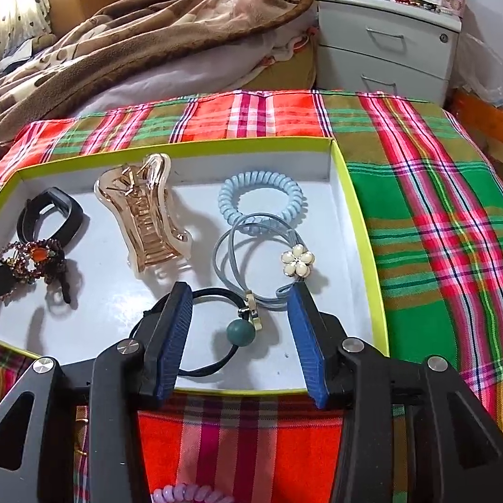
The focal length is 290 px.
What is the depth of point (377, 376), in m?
0.062
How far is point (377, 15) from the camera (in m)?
0.536
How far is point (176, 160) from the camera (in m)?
0.199
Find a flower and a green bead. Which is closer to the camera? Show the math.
Flower: at (297, 262), depth ≈ 14.3 cm
Green bead: at (242, 333), depth ≈ 12.2 cm
Comparison: 12.2 < 14.3
Closer to the camera: green bead
